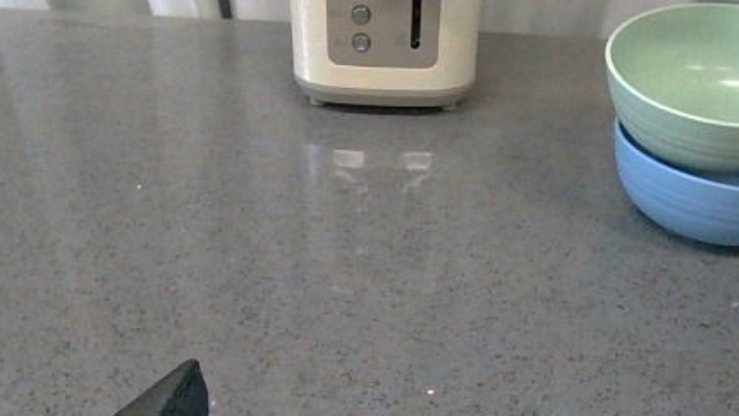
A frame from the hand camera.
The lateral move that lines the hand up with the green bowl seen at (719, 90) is 18.9 cm right.
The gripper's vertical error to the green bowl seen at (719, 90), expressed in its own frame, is 7.0 cm down.
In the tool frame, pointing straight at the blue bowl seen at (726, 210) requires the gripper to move down.
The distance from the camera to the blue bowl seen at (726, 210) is 36.2 cm.
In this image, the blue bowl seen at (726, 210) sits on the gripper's right.
